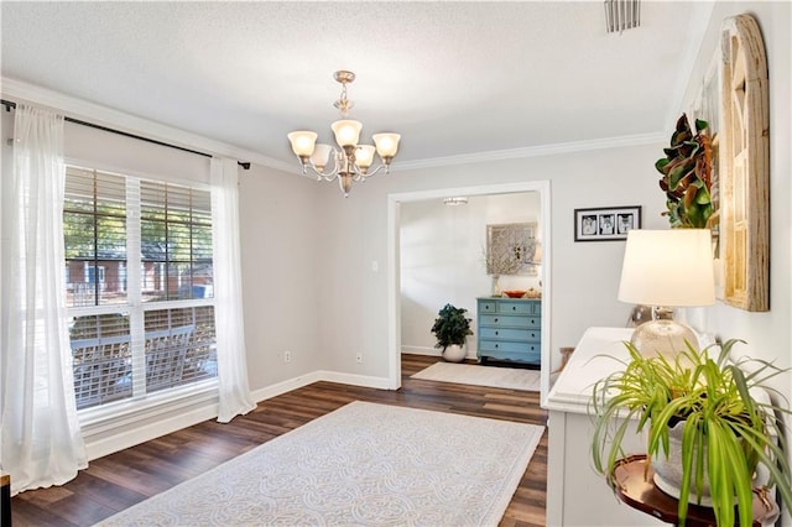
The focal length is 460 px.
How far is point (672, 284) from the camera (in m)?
1.373
